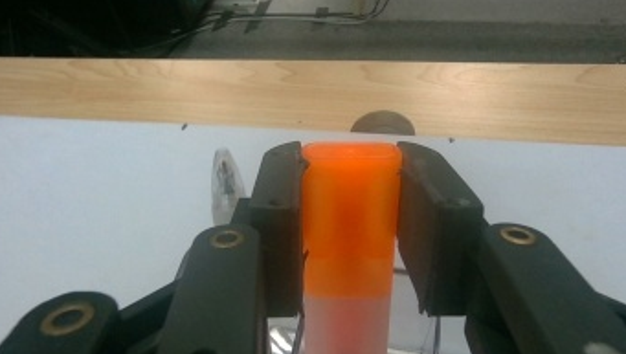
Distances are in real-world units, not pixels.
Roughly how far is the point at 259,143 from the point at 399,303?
5.91 inches

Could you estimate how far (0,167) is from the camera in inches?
12.60

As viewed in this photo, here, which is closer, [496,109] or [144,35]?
[496,109]

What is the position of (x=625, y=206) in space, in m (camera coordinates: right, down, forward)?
(0.181, 0.017, 0.226)

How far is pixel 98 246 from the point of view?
0.264 m

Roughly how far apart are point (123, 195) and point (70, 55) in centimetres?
135.7

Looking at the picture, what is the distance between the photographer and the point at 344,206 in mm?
97

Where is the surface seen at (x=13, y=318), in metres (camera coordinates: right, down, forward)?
(-0.182, 0.086, 0.243)

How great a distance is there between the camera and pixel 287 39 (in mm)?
1456

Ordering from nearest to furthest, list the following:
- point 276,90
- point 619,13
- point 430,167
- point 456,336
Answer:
point 430,167
point 456,336
point 276,90
point 619,13

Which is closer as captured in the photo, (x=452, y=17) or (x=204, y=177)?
(x=204, y=177)

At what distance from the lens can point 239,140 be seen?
0.300 metres

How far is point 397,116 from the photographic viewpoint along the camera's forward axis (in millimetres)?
316

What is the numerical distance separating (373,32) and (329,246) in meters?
1.429

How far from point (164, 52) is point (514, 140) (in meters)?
1.462

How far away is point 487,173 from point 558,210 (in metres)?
0.045

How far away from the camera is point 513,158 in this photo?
0.255 metres

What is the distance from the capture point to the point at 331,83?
0.349 m

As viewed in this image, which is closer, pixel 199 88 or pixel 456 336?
pixel 456 336

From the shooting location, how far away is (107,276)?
25.0 cm

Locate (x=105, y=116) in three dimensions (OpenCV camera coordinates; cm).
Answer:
(-19.1, -5.6, 37.0)

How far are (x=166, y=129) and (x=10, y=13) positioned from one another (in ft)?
4.215

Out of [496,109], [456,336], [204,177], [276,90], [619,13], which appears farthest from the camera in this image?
[619,13]
